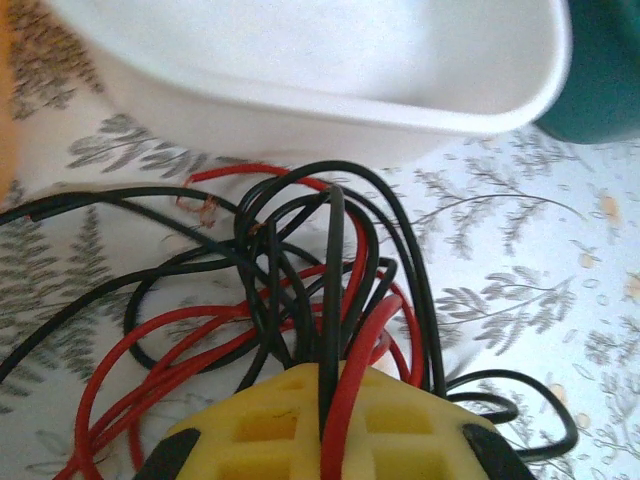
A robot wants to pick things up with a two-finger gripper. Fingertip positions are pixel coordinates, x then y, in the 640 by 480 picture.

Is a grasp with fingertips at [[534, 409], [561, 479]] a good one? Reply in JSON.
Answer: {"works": true}

